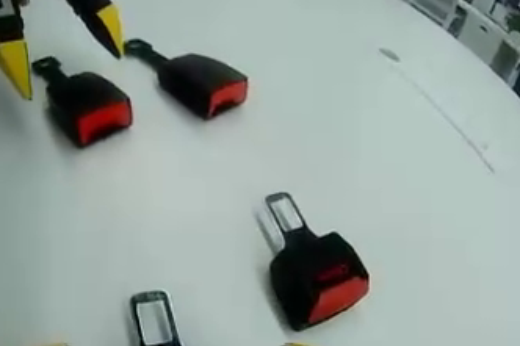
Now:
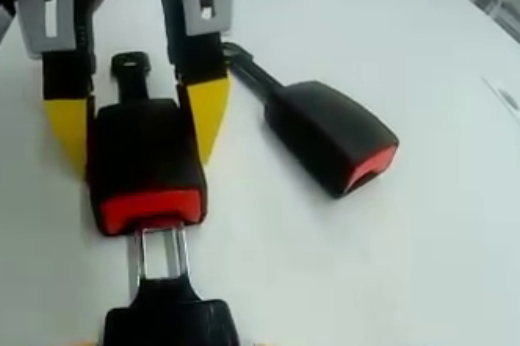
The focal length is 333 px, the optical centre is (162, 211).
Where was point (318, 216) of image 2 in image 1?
[194, 133]
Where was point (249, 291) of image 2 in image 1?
[150, 182]
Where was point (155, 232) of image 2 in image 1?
[88, 148]
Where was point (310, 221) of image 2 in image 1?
[188, 136]
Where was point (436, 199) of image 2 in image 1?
[295, 119]
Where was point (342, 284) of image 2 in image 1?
[213, 167]
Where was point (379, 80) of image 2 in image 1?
[252, 49]
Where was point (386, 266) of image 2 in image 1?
[248, 157]
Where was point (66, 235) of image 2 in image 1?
[33, 160]
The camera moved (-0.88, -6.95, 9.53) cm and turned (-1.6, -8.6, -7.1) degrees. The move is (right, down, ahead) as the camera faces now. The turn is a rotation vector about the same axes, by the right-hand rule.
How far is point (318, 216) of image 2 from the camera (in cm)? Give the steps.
In image 1: (194, 133)
Lens distortion: too large to triangulate
Estimated depth ≈ 16.7 cm
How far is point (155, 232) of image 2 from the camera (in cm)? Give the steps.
In image 1: (88, 148)
Lens distortion: small
With the camera's turn undone = (88, 148) rotated by (1.6, 8.6, 7.1) degrees = (147, 134)
Shift in y = 134 - 232 = -98 px
Pixels from centre = 134 - 211 = -77 px
Depth = (focal length · move down - pixels from centre · move ahead) / shift = (333 · (-6.95) - (-77) · 9.53) / (-98) = (-2314.35 - (-733.81)) / (-98) = -1580.54 / (-98) = 16.1 cm
